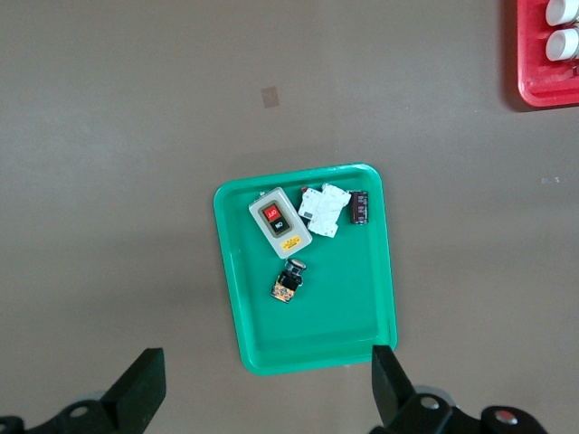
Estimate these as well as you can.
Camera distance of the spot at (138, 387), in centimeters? Roughly 12.5cm.
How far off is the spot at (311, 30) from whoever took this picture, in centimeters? The depth is 53.5cm.
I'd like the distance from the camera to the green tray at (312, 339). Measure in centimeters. Maybe 61.1cm.
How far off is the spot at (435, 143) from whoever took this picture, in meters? About 0.564m.
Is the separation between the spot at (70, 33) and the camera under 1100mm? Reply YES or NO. YES.
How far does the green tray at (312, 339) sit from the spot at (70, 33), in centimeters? They're about 62.4cm apart.
